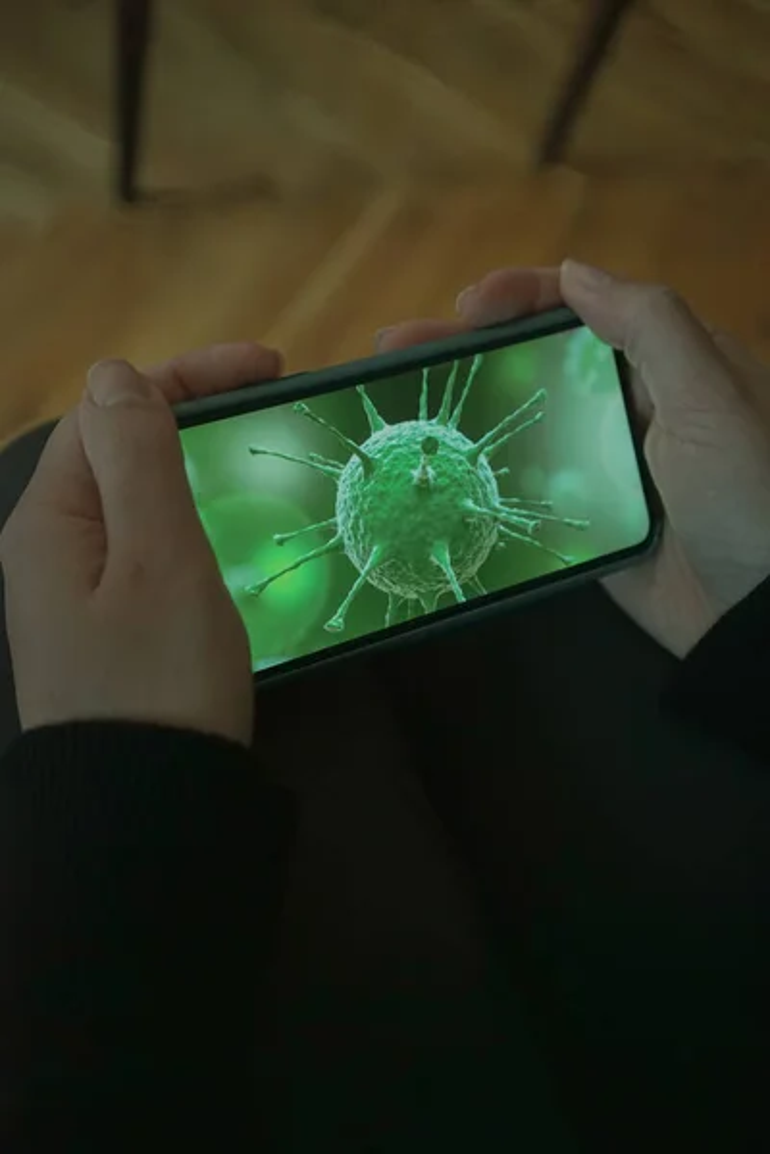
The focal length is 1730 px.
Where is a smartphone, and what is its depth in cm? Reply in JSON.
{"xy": [418, 487], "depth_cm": 52.6}
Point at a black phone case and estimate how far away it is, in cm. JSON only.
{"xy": [405, 366], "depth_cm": 51.7}
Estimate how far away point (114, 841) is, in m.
0.416
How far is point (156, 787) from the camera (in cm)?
42.1
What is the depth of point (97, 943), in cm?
41.1
